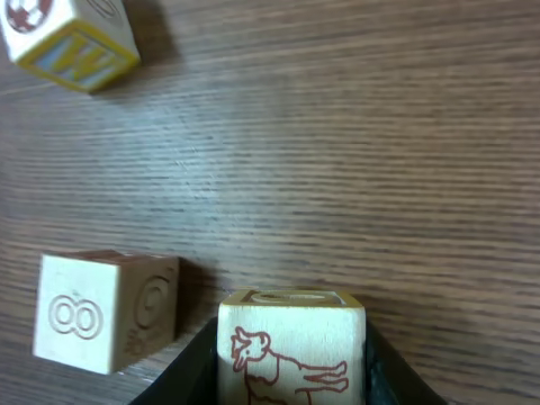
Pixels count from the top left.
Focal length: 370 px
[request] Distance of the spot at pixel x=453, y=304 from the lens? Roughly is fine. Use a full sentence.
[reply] The distance between the lens and the spot at pixel x=453, y=304 is 10 cm.
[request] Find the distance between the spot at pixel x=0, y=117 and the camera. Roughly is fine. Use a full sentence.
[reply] Measured from the camera, the spot at pixel x=0, y=117 is 17 cm away.
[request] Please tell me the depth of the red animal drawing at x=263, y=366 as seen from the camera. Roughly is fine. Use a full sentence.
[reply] The camera depth at the red animal drawing at x=263, y=366 is 7 cm.
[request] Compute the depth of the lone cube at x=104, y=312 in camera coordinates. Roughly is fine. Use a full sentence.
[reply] Measured from the camera, the lone cube at x=104, y=312 is 10 cm away.
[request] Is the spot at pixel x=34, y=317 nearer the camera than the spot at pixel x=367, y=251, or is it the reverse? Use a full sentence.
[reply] In the comparison between the spot at pixel x=34, y=317 and the spot at pixel x=367, y=251, the closer to the camera is the spot at pixel x=367, y=251.
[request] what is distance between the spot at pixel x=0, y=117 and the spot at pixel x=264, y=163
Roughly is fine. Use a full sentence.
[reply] The spot at pixel x=264, y=163 lies at a distance from the spot at pixel x=0, y=117 of about 13 cm.
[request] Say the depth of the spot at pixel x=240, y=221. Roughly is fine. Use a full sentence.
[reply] The spot at pixel x=240, y=221 is at a depth of 12 cm.
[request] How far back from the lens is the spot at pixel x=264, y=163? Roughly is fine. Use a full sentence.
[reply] From the viewpoint of this photo, the spot at pixel x=264, y=163 is 12 cm away.
